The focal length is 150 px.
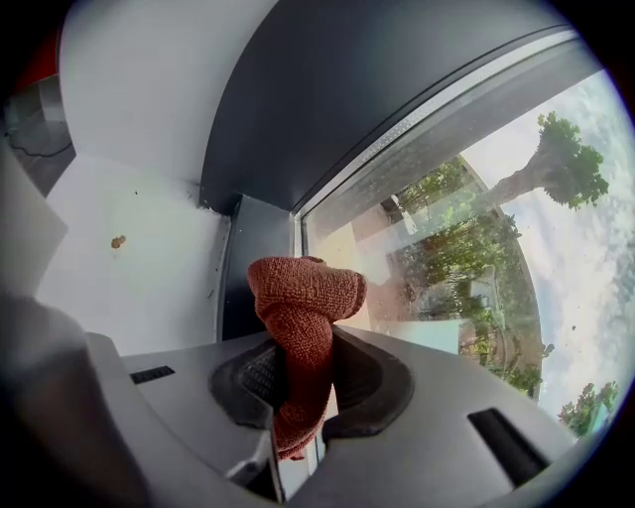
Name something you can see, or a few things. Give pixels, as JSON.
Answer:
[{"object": "window glass", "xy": [447, 238]}]

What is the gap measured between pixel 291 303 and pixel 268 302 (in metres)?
0.013

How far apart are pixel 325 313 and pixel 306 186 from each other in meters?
0.122

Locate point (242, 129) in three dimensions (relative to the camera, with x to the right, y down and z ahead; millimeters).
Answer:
(-55, -92, 90)

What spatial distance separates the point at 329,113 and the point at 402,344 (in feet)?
0.506

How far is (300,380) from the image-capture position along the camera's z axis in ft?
0.229

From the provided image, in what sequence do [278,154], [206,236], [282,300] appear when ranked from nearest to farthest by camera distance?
[282,300] → [278,154] → [206,236]

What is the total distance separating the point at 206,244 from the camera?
0.160 meters

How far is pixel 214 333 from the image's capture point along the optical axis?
0.423ft

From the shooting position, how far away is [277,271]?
81 mm

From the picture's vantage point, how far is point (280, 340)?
0.074m

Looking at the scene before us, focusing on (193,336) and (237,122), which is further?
(193,336)

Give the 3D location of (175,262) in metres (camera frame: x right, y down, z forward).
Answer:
(-0.156, 0.014, 0.131)

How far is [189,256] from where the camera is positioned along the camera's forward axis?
14.3 cm

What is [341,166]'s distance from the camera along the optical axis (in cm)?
12.9

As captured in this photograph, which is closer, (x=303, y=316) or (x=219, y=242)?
(x=303, y=316)

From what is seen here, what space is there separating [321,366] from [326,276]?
0.173 ft

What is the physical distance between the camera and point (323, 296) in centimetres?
7.9
